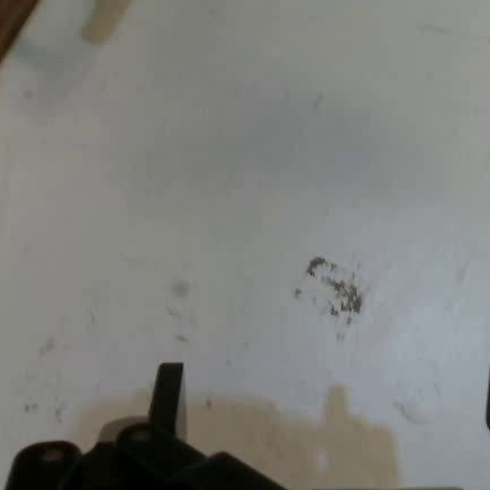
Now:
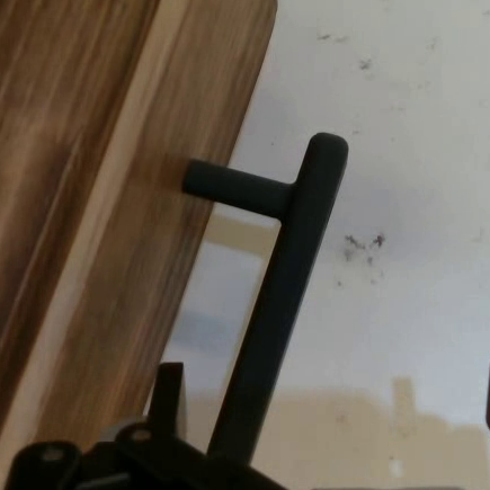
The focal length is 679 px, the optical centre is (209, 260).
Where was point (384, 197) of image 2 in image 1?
out of view
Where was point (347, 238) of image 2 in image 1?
out of view
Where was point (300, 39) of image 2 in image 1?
out of view
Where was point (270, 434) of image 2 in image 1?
out of view
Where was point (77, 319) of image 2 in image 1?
out of view
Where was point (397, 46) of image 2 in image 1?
out of view
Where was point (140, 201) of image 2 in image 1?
out of view
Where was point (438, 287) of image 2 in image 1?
out of view
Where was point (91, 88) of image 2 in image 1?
out of view
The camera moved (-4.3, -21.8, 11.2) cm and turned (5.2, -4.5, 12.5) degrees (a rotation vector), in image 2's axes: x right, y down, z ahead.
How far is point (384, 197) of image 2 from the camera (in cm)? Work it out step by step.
Match in image 1: out of view, so can't triangulate
Depth ≈ 30.9 cm
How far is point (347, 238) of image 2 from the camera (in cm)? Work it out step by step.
Match in image 1: out of view, so can't triangulate
Depth ≈ 30.9 cm
